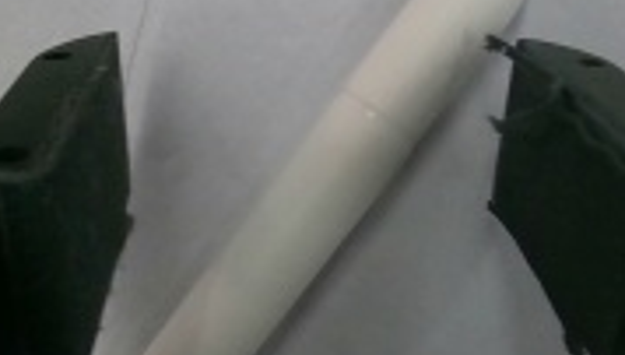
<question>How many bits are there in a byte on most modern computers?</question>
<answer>Eight bits</answer>
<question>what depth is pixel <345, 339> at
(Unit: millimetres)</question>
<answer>~115 millimetres</answer>
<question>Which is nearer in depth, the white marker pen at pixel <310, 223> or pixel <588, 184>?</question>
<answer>Pixel <588, 184></answer>
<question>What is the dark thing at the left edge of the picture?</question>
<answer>It looks like one of my gripper's fingers.</answer>
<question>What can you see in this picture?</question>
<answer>A smooth white cylindrical object, like a marker, lies diagonally on a pale surface between two dark gripper fingers.</answer>
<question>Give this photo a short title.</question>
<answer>White Cylinder Between Gripper Fingers</answer>
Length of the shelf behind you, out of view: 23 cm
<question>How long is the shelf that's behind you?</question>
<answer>The shelf is 23 cm long.</answer>
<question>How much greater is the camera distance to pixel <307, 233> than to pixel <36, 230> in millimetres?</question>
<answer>~36 millimetres</answer>
